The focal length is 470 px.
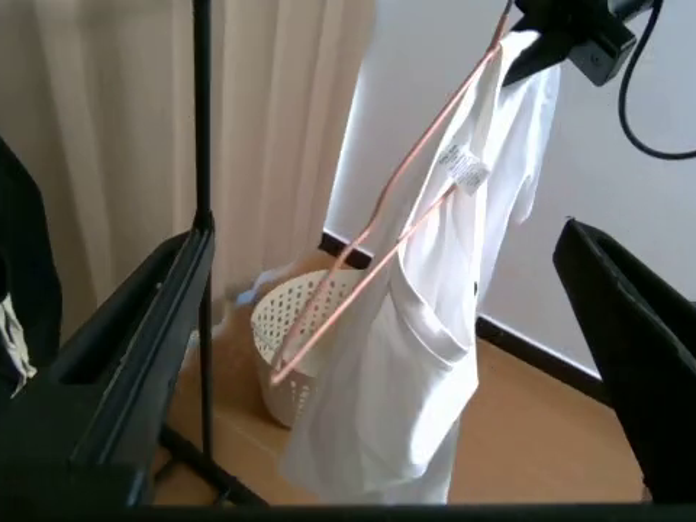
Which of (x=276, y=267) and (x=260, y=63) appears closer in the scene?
(x=260, y=63)

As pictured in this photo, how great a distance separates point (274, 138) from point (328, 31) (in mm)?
314

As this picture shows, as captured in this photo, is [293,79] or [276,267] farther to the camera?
[276,267]

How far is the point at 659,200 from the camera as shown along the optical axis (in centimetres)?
115.7

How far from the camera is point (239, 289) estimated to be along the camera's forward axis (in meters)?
1.584

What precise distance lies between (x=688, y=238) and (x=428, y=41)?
0.859 meters

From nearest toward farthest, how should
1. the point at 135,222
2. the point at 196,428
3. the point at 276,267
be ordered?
the point at 135,222
the point at 196,428
the point at 276,267

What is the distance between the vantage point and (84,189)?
79.7 cm

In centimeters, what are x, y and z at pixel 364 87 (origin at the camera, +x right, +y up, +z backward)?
(5.5, 56.1, -151.6)

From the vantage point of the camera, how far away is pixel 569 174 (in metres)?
1.255

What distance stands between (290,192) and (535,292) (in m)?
0.847

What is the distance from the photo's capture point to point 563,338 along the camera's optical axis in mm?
1494

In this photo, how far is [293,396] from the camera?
45.33 inches

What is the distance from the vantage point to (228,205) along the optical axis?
1.255 metres

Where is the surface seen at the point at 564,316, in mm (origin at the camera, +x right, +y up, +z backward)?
(679, -175, -1458)

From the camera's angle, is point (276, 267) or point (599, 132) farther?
point (276, 267)

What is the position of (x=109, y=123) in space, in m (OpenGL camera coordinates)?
(-0.393, 0.227, -0.770)

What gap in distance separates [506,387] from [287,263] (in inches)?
35.29

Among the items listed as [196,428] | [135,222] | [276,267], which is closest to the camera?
[135,222]

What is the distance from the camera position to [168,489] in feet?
3.732

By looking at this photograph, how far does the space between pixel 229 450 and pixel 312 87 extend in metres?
1.019

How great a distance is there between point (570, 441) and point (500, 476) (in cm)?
28.1

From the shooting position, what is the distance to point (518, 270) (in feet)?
4.857
